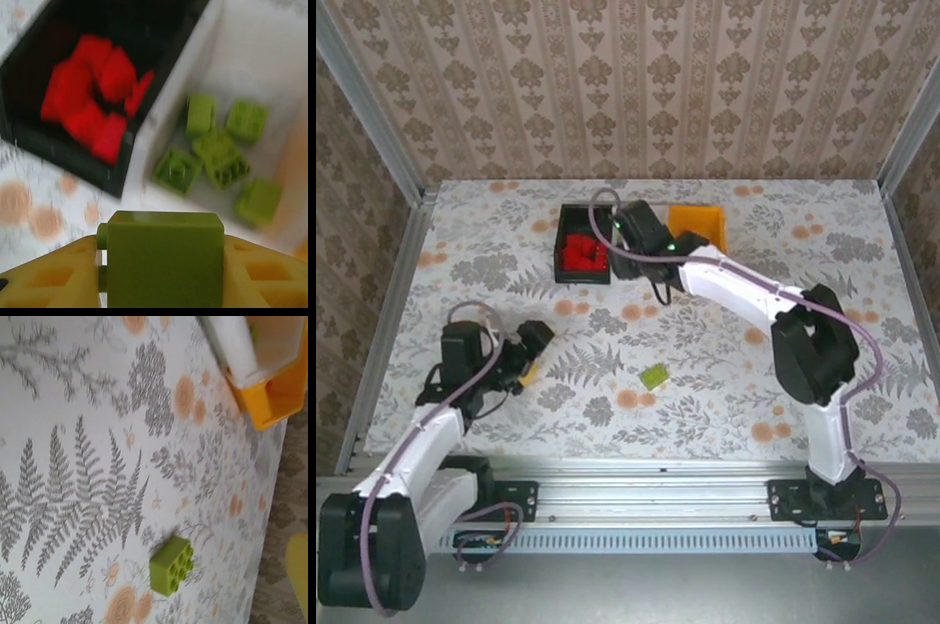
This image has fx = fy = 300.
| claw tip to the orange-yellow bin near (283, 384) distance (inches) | 16.5 |
